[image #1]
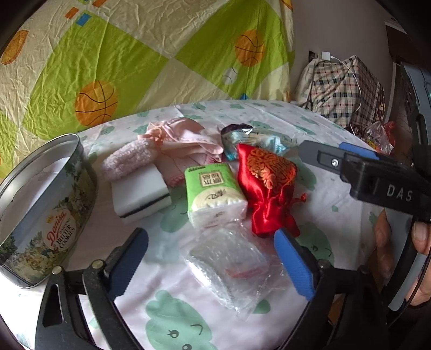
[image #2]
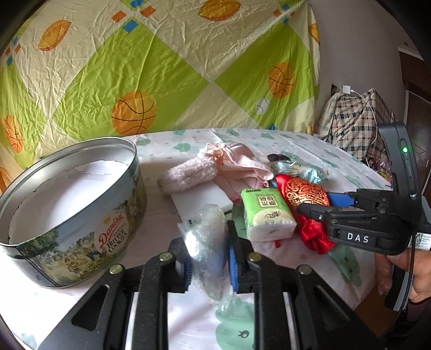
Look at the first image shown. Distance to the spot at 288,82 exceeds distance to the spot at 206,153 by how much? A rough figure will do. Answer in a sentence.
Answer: The spot at 288,82 is 0.32 m farther back.
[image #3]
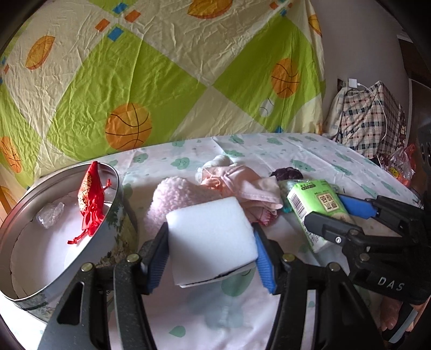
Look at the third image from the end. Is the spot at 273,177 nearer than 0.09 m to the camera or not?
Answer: No.
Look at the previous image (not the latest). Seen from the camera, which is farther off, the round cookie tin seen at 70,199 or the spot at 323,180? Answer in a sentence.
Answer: The spot at 323,180 is more distant.
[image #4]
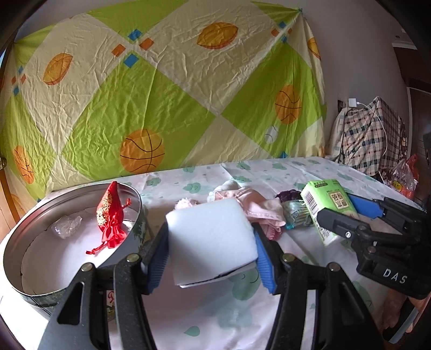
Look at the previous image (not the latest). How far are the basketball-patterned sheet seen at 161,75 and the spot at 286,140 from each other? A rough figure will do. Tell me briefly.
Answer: Around 0.43 m.
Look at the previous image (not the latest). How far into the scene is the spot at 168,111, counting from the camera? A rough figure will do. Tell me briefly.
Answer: About 0.43 m.
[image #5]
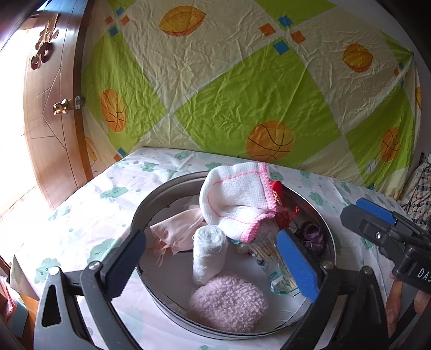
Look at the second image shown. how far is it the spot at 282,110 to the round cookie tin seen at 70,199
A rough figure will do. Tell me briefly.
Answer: Roughly 0.73 m in a straight line.
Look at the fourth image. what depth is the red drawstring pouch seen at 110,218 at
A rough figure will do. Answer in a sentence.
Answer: The camera is 0.21 m from the red drawstring pouch seen at 110,218.
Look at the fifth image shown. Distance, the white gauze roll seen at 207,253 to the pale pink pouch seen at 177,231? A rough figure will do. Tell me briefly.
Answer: ~0.05 m
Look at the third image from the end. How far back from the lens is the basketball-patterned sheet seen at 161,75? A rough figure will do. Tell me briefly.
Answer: Looks like 0.36 m.
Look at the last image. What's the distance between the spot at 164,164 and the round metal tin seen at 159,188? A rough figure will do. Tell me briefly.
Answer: Approximately 0.23 m.
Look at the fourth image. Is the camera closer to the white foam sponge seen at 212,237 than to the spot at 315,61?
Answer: Yes.
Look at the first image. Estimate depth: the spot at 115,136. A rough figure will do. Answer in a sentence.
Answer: It's roughly 0.33 m from the lens.
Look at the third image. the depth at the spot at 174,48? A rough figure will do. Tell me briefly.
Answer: 0.32 m from the camera.
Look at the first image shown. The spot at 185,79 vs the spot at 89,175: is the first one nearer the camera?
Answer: No.
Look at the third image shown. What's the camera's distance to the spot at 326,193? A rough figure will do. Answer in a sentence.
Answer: It's 0.13 m away.
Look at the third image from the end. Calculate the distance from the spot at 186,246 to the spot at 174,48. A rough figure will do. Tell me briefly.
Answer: Somewhere around 0.47 m.
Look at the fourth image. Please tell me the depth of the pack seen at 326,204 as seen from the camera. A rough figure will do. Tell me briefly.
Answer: Maybe 0.13 m.
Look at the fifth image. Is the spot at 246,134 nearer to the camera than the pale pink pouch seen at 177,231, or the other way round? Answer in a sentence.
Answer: The pale pink pouch seen at 177,231 is closer to the camera.
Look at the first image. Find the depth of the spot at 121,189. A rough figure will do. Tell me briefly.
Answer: Depth: 0.15 m.
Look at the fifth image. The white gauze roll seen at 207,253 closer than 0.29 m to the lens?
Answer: Yes.
